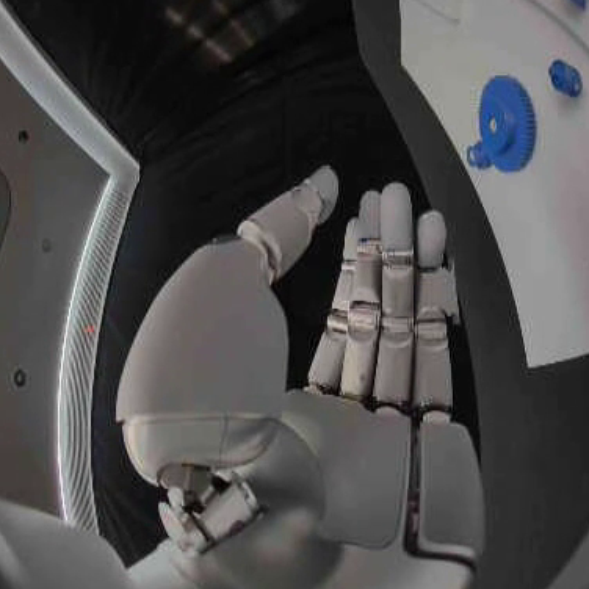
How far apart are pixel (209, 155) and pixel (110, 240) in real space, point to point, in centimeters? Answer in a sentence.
Measured point to point, pixel (209, 155) and pixel (110, 240) are 82.1cm apart.
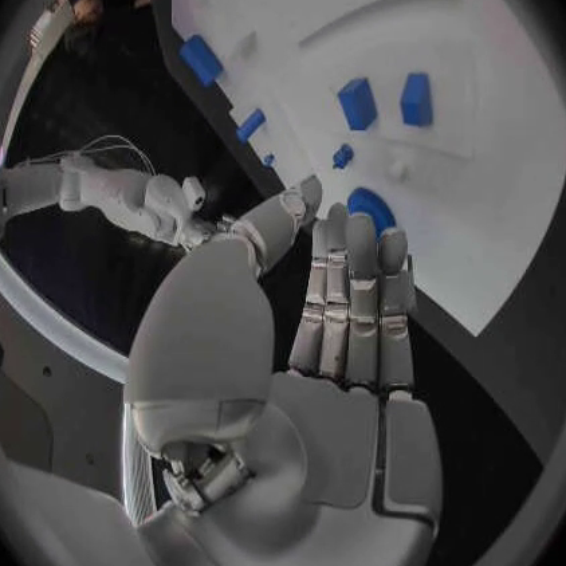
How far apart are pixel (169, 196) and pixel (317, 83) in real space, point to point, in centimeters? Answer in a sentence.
Measured point to point, pixel (169, 196) and pixel (317, 83) are 31.4cm apart.
